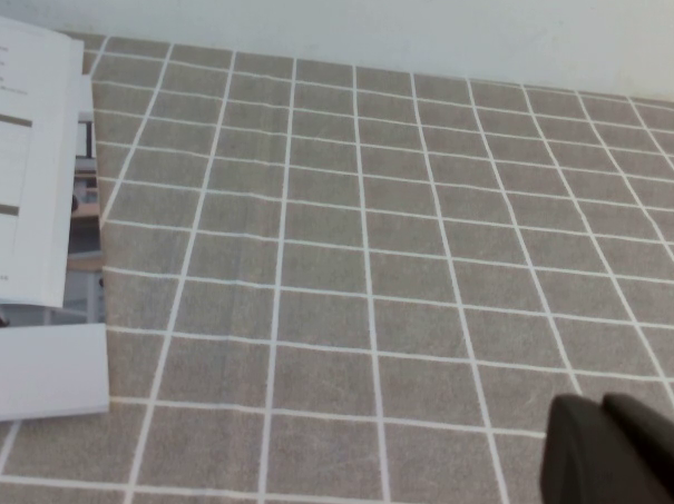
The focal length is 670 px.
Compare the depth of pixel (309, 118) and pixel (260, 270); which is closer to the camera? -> Pixel (260, 270).
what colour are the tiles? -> greyish brown
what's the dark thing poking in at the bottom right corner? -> probably the gripper's fingers
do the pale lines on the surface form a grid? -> yes, they do
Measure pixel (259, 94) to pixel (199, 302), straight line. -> 228 millimetres.
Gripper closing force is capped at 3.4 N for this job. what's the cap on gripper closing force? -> The gripper closing force is capped at 3.4 N.
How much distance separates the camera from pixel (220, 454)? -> 269 millimetres.
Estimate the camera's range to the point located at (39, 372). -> 276 millimetres.
